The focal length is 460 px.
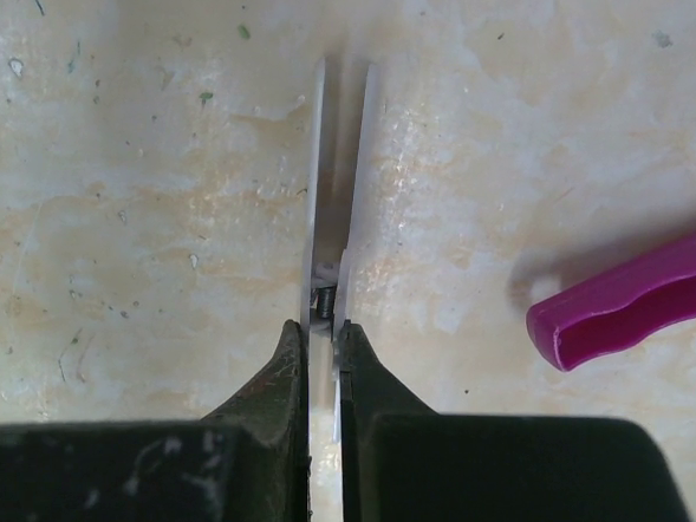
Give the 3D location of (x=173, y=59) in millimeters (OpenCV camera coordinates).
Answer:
(-57, -65, 150)

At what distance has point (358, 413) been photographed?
0.078 m

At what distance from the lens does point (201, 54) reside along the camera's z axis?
15.0cm

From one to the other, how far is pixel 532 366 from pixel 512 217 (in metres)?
0.072

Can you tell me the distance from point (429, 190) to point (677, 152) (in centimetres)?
9.1

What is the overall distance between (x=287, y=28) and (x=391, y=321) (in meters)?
0.115

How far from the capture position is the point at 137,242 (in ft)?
0.574

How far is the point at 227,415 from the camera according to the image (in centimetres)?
7.7

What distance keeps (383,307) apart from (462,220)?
47mm

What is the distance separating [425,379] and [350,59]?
13.4 cm

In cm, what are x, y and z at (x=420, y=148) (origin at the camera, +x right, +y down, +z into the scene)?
(2.5, -4.0, 16.4)

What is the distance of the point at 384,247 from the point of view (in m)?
0.179

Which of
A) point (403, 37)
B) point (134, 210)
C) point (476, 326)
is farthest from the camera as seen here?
point (476, 326)

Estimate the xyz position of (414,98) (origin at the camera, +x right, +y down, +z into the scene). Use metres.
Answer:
(0.022, -0.055, 0.157)

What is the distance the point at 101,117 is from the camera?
157 mm

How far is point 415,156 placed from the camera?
165 millimetres

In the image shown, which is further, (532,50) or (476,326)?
(476,326)

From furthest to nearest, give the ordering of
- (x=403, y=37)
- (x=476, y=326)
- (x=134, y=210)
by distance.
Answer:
(x=476, y=326) > (x=134, y=210) > (x=403, y=37)

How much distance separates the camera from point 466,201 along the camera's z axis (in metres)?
0.172

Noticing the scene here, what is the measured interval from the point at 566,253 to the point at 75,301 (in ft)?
0.646

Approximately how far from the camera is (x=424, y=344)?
0.197m

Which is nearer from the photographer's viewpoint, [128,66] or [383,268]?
[128,66]
